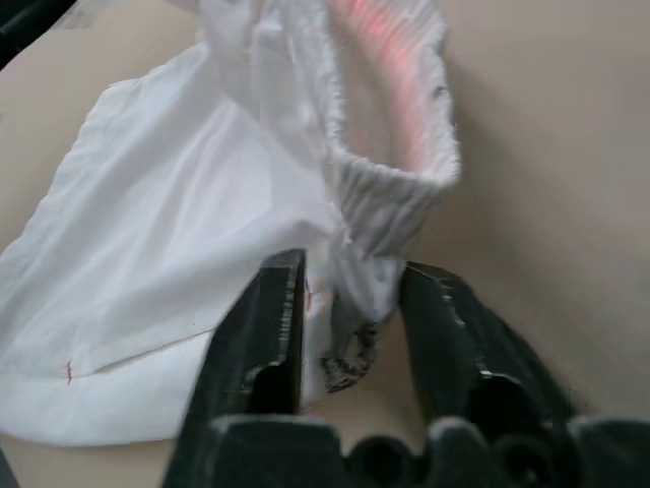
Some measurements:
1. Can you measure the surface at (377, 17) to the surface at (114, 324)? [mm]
153
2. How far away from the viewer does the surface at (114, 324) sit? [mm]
169
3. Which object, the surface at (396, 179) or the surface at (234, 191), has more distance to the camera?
surface at (234, 191)
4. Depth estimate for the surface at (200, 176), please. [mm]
207
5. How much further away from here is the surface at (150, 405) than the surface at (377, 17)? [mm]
29
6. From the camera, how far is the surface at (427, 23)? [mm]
102
